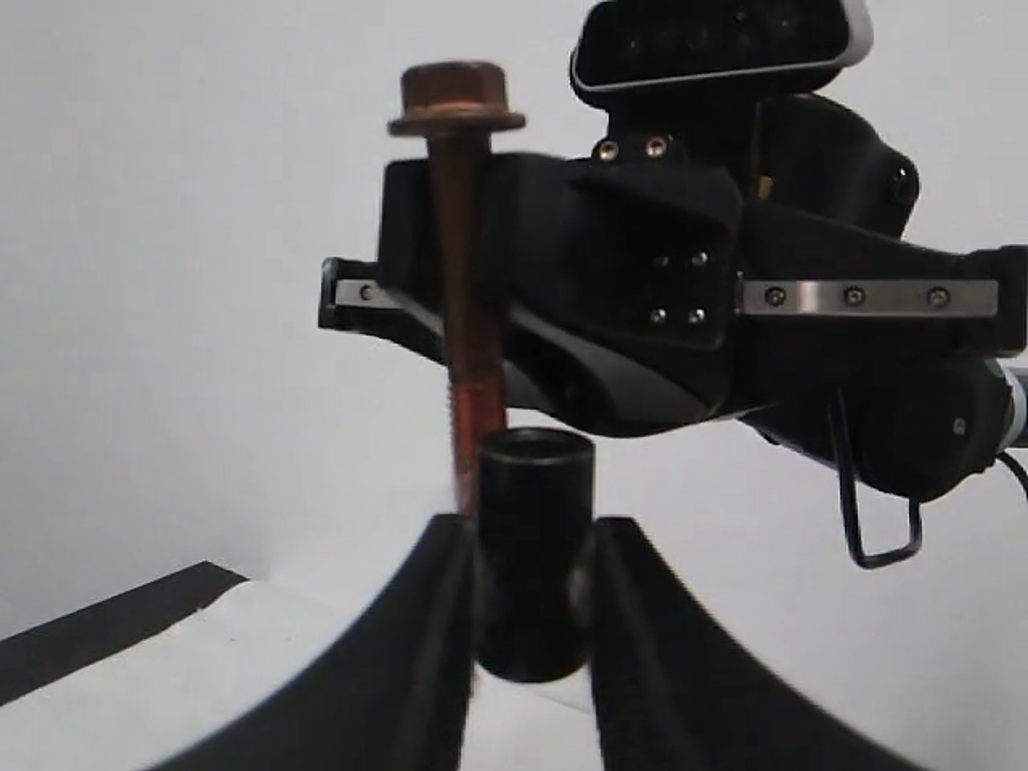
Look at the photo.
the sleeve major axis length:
34 mm
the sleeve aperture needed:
14 mm
